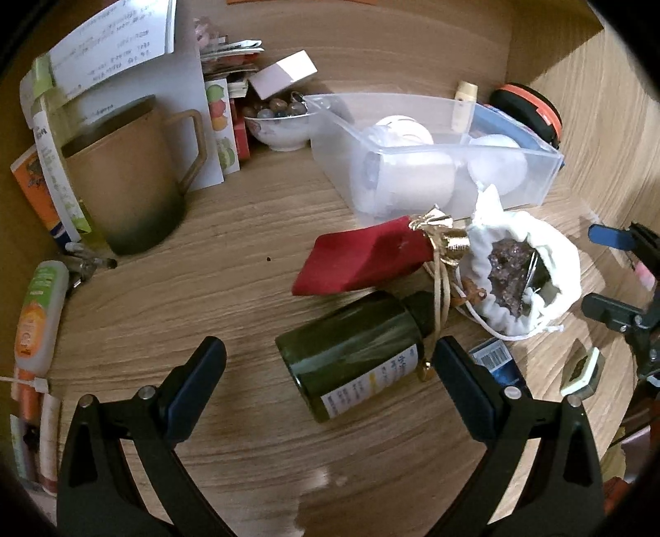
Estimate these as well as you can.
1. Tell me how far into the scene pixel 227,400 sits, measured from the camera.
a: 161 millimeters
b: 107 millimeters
b
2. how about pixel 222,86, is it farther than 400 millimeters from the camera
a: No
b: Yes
a
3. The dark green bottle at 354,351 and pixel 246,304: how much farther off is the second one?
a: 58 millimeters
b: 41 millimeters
a
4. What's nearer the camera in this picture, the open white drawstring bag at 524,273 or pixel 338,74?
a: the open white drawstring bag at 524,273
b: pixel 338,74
a
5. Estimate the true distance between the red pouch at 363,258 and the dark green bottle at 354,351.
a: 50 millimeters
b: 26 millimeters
a
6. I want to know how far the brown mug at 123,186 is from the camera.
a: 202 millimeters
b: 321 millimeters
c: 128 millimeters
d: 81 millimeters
c
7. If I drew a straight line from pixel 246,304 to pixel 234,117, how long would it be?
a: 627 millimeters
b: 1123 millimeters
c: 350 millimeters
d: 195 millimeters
d
